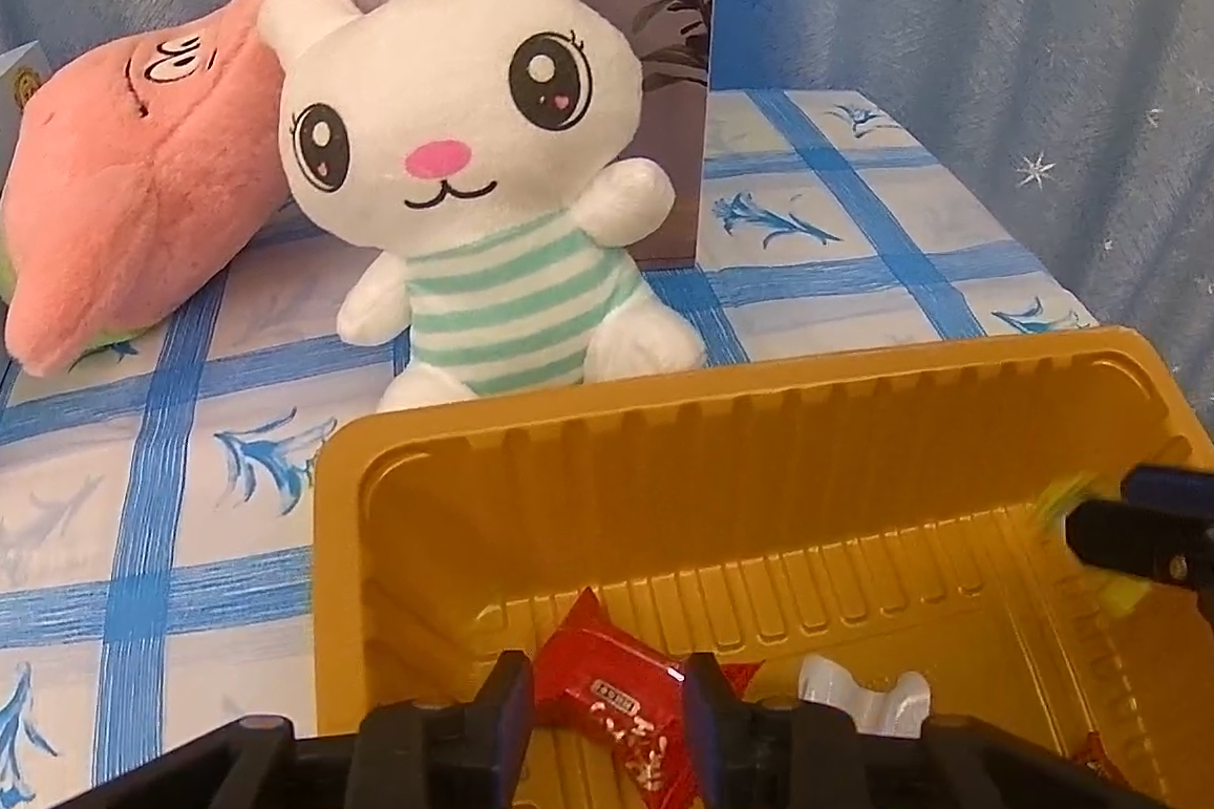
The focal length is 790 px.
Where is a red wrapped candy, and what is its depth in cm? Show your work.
Position in the image: (622, 738)
Opposite edges: (601, 742), (670, 658)
Size in pixels = √((670 − 601)² + (742 − 658)²) = 109 px
True size ≈ 2.9 cm
Distance = focal length × true size ÷ size in pixels = 790 × 2.9 ÷ 109 = 21.0 cm
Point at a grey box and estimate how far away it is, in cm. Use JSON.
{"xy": [673, 26], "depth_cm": 26.1}
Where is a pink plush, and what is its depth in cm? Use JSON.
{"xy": [127, 163], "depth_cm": 25.9}
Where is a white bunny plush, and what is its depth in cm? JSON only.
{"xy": [474, 163], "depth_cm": 21.4}
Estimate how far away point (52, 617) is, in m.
0.239
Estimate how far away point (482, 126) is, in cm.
20.7
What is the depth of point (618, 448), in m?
0.213
